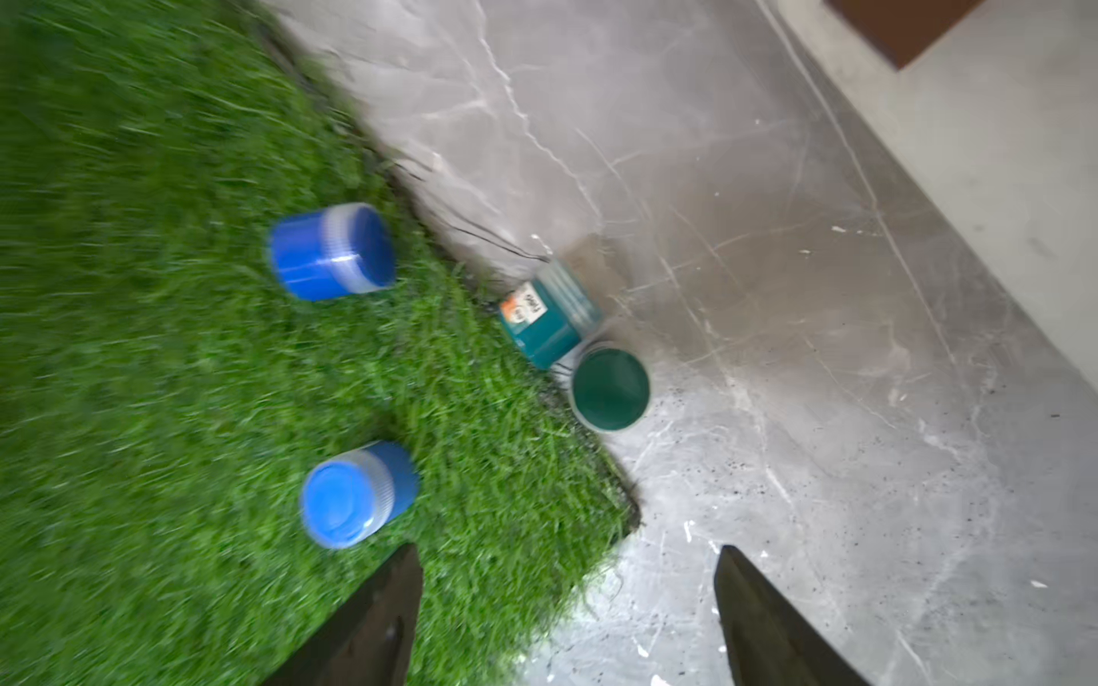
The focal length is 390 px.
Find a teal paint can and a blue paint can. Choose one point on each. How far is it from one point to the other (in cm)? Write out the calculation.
Teal paint can: pixel (551, 315), depth ≈ 17.1 cm
Blue paint can: pixel (333, 258), depth ≈ 15.9 cm
Offset across the image ≈ 9.2 cm
Depth offset = 17.1 - 15.9 = 1.2 cm
Straight-line distance = √(offset across the image² + depth offset²) = √(9.2² + 1.2²) = 9.3 cm
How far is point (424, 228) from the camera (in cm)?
18.6
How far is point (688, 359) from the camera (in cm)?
18.9
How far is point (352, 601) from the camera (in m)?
0.074
